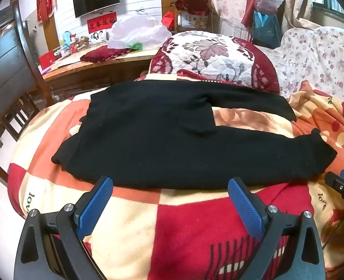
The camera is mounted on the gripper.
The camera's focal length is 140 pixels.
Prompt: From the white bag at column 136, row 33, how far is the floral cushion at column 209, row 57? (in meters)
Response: 0.462 meters or so.

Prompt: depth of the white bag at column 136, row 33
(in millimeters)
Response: 612 millimeters from the camera.

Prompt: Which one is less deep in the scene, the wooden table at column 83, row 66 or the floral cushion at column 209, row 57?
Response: That would be the floral cushion.

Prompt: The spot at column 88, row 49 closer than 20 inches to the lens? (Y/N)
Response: N

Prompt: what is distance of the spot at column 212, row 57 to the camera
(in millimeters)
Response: 441 millimeters or so.

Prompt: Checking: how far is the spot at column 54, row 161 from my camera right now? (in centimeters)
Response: The spot at column 54, row 161 sits about 19.5 centimeters away.

